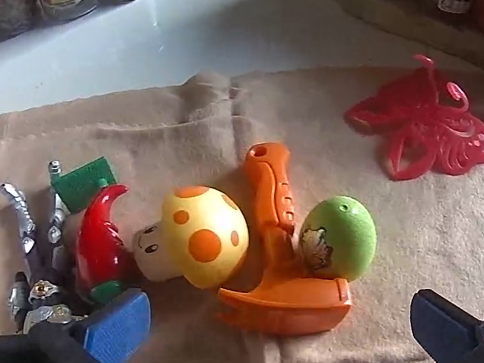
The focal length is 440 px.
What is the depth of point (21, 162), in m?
0.34
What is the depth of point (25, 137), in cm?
35.1
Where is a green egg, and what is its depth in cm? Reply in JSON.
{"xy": [339, 235], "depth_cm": 24.1}
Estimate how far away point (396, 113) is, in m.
0.35
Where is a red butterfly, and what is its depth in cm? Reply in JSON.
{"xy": [445, 139], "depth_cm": 33.9}
